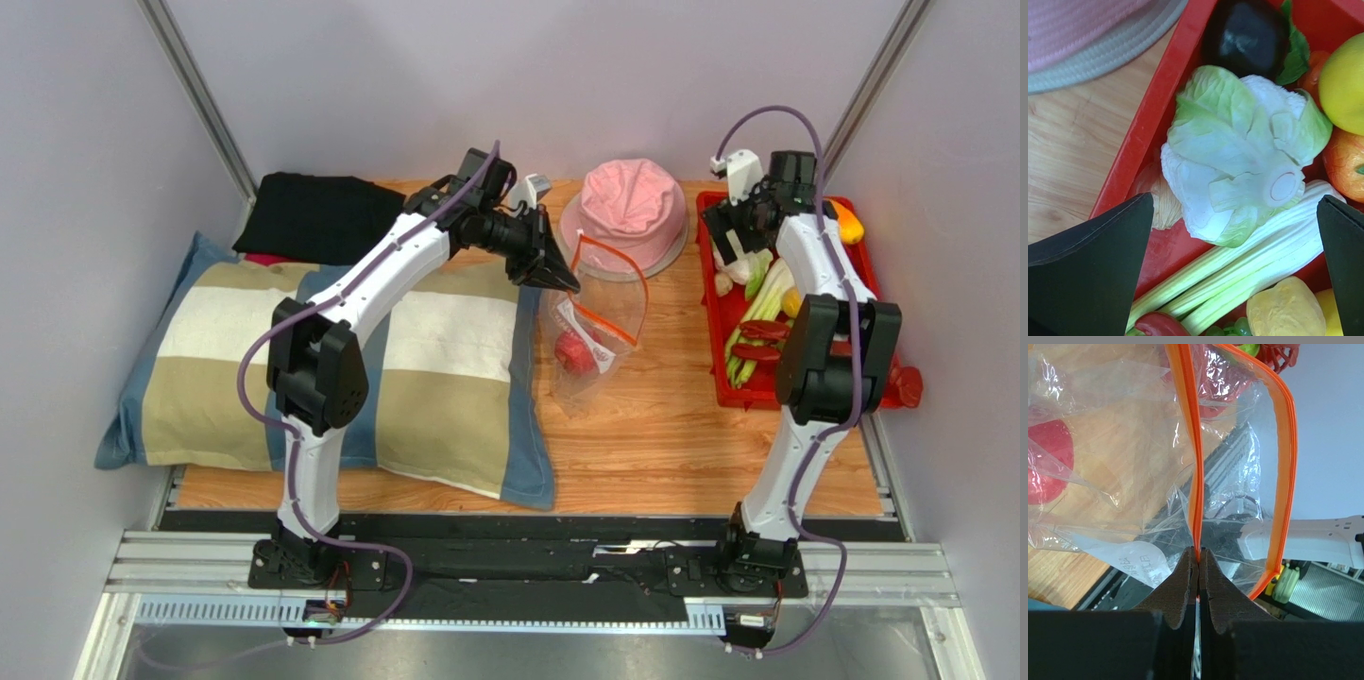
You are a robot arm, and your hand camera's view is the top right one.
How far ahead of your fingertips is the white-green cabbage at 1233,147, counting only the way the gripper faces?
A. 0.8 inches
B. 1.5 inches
B
